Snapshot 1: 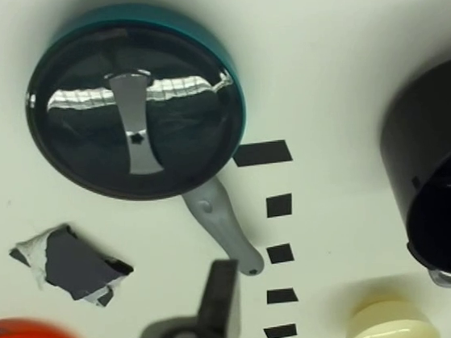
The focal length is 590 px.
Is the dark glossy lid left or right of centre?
left
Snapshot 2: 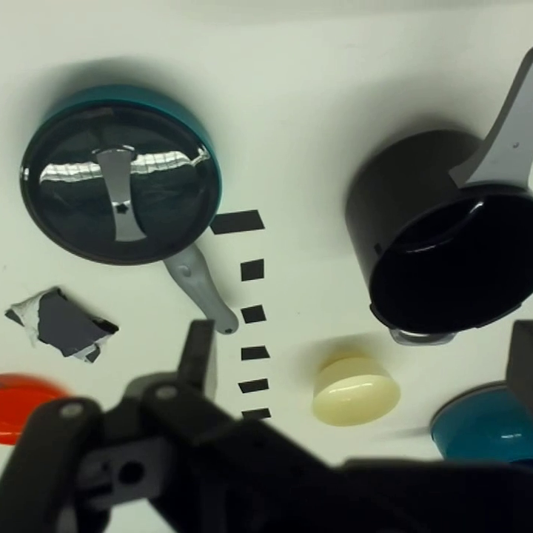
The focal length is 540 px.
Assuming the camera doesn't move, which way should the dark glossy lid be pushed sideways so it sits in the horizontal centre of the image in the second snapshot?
right
